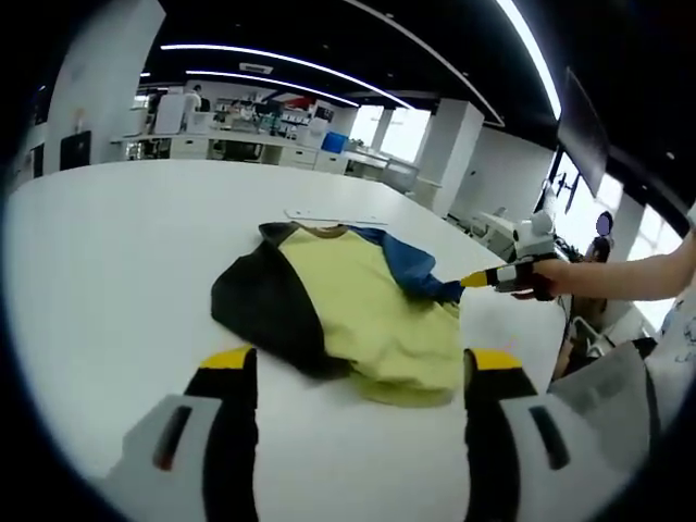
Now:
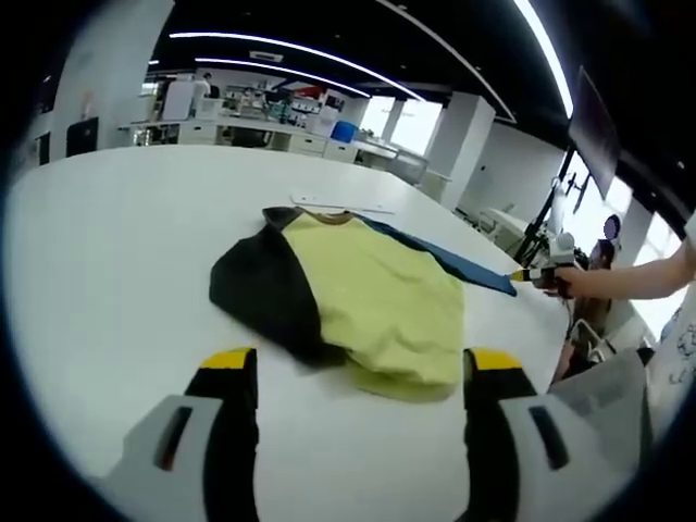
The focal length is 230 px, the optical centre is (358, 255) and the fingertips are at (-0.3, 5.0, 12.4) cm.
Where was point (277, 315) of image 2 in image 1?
[280, 330]
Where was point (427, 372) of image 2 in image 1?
[428, 378]
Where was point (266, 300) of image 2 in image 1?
[269, 316]
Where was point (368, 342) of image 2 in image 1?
[370, 352]
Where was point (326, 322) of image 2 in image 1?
[329, 335]
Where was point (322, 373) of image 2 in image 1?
[327, 385]
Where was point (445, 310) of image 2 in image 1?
[441, 318]
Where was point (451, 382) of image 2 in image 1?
[451, 387]
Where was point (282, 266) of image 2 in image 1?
[281, 282]
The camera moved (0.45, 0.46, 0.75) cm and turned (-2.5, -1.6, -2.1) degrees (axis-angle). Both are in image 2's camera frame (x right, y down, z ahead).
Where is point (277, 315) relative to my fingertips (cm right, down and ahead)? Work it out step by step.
Match in image 1: (280, 330)
Lens distortion: too large to triangulate
Depth ≈ 20.0 cm
Right of the camera ≈ -7.5 cm
Down from the camera ≈ 5.6 cm
Offset = (right, down, depth) - fingertips = (-7.5, 5.6, 20.0) - (-0.3, 5.0, 12.4) = (-7.2, 0.6, 7.6) cm
Would closing now pinch that exact spot? no
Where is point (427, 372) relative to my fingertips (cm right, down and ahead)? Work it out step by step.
Match in image 1: (428, 378)
Lens distortion: too large to triangulate
Depth ≈ 20.4 cm
Right of the camera ≈ 7.0 cm
Down from the camera ≈ 11.9 cm
Offset = (right, down, depth) - fingertips = (7.0, 11.9, 20.4) - (-0.3, 5.0, 12.4) = (7.3, 6.9, 8.0) cm
Would closing now pinch that exact spot? no
